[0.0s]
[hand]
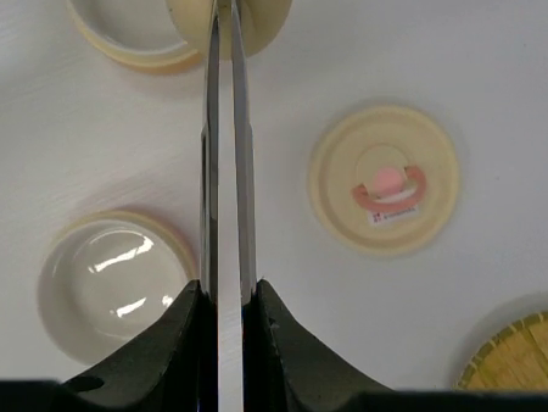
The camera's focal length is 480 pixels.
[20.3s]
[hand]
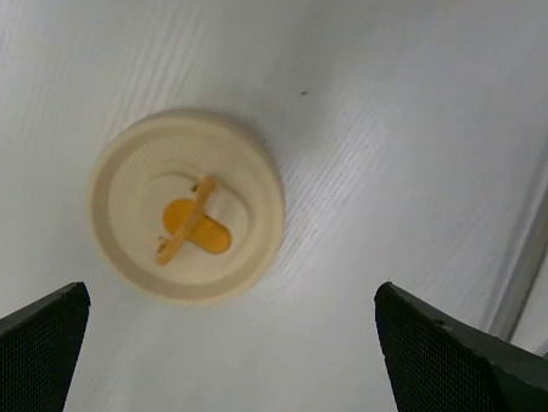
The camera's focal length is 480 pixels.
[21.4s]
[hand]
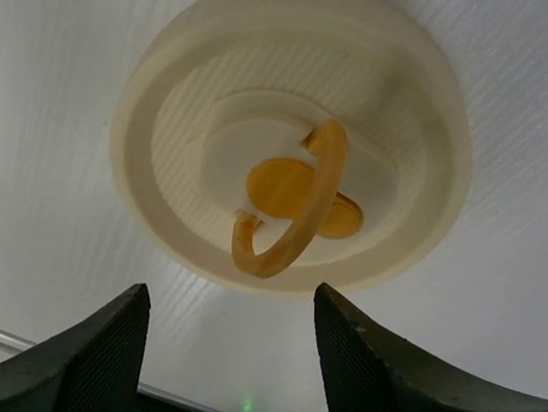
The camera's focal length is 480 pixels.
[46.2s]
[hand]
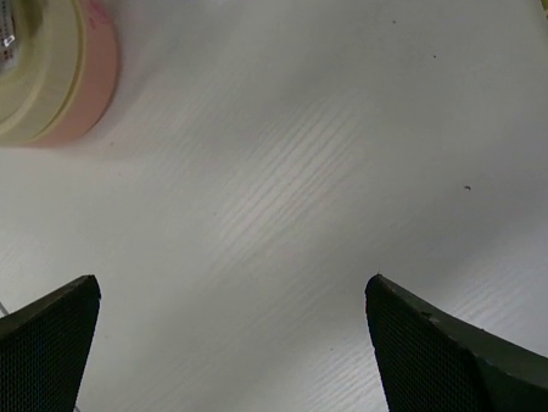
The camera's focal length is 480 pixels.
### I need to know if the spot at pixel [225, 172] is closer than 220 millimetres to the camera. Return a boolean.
false

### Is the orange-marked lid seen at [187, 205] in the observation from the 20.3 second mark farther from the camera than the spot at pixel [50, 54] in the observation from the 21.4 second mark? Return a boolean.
true

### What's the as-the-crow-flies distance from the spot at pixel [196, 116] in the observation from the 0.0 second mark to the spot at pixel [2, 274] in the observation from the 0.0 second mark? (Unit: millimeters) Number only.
201

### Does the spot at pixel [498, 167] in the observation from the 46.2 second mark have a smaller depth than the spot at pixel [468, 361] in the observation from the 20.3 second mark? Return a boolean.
false

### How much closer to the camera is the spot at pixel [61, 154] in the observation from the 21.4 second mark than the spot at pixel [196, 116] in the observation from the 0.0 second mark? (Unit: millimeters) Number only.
193

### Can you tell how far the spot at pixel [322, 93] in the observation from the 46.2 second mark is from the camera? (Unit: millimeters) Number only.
277

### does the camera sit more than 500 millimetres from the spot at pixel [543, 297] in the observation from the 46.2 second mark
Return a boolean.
false

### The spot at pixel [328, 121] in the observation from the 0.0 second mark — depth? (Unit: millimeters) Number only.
381

